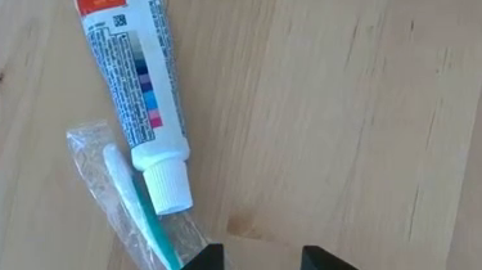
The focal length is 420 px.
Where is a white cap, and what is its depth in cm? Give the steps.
Position in the image: (166, 175)
Endpoints: (162, 160), (175, 213)
Apparent size = sqrt((175 - 162)^2 + (213 - 160)^2) = 55 px
Physical size: about 2.1 cm
Distance from the camera = focal length * physical size / apparent size = 420 * 2.1 / 55 = 16.0 cm
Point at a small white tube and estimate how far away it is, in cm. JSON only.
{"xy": [120, 8], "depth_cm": 17.8}
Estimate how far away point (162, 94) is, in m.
0.17
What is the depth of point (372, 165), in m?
0.18
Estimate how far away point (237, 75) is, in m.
0.18
